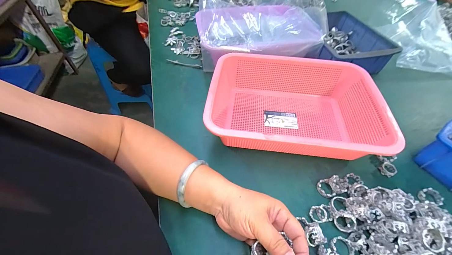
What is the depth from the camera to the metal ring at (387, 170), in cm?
33.1
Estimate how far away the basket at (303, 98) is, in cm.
36.7
